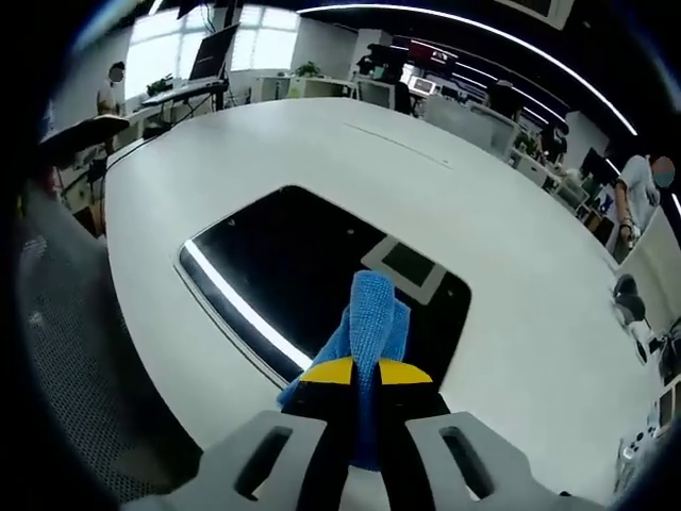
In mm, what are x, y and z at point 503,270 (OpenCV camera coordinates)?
(180, 16, 225)

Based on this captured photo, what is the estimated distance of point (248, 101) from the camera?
141.86 inches

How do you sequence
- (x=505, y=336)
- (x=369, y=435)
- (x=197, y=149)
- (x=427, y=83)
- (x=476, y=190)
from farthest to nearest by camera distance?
(x=427, y=83)
(x=476, y=190)
(x=197, y=149)
(x=505, y=336)
(x=369, y=435)

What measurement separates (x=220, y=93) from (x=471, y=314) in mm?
1101

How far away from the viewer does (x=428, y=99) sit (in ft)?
3.011

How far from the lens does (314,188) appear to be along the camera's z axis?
0.259 metres

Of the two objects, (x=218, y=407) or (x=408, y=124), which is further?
(x=408, y=124)

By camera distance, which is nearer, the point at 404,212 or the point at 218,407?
the point at 218,407

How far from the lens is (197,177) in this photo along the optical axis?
0.791 ft

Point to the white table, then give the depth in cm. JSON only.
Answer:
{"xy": [511, 266], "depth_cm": 23.4}

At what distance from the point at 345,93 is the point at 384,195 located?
185.89 inches

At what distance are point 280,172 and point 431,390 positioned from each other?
0.957 feet

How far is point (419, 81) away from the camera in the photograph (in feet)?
6.869

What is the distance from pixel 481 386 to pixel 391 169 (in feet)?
1.082

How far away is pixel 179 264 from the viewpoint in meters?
0.145

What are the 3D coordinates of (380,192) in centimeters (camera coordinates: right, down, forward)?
(3.5, -8.5, 28.2)

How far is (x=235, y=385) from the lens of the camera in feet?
0.339

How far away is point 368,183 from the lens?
293 millimetres
